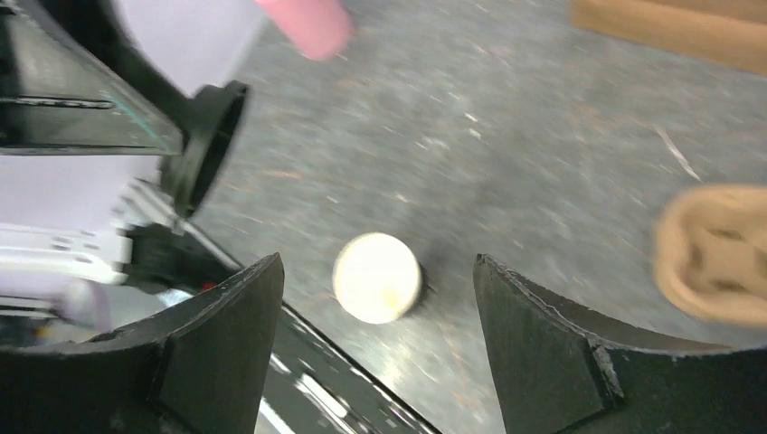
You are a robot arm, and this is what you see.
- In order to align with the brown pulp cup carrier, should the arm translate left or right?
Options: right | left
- right
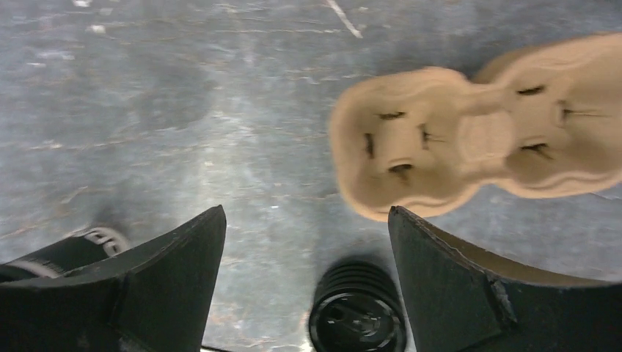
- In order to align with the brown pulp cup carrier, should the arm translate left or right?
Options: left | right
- right
